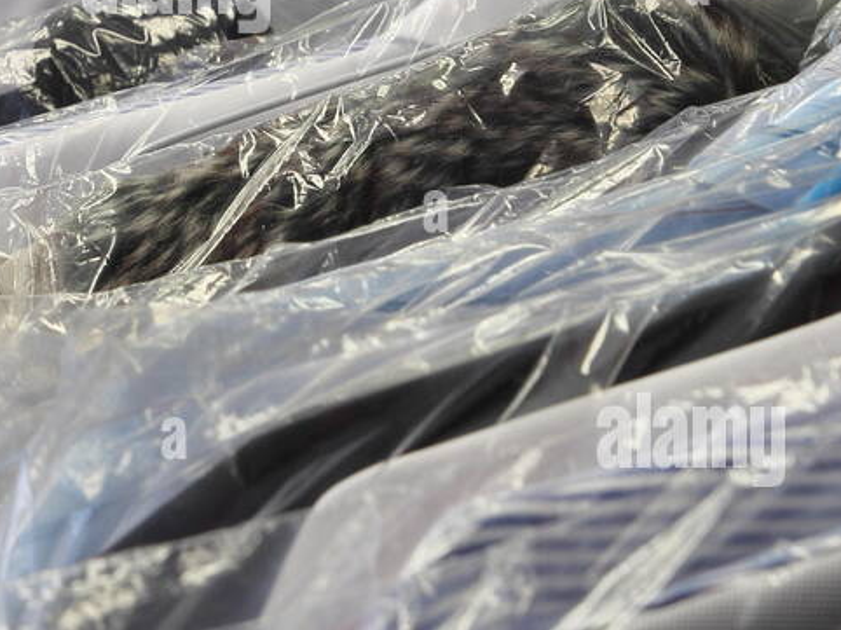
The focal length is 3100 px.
### Looking at this photo, what's the depth of the black fur garment @ [449, 126] in cm? Round it.
120 centimeters

